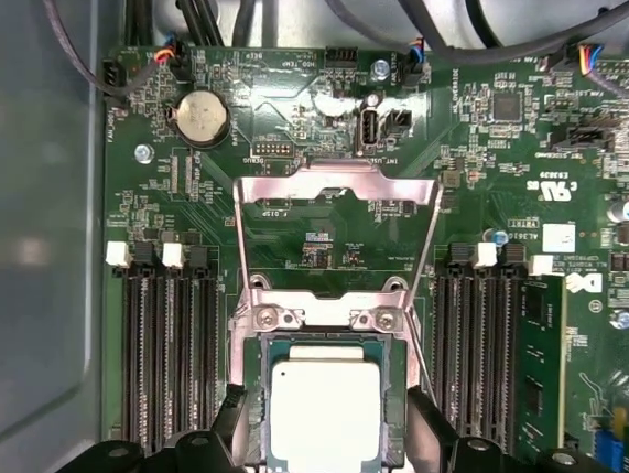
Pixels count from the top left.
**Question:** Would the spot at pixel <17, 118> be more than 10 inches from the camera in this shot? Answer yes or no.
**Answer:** No.

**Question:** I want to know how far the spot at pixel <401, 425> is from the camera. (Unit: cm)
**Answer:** Roughly 17.6 centimeters.

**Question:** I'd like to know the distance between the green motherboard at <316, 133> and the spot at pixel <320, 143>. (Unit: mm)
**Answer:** Roughly 4 millimeters.

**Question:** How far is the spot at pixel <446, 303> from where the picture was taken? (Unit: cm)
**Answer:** Roughly 17.7 centimeters.

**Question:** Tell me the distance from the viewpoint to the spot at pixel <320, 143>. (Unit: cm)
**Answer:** Roughly 18.0 centimeters.

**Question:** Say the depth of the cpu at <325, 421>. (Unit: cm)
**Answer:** Roughly 16.9 centimeters.

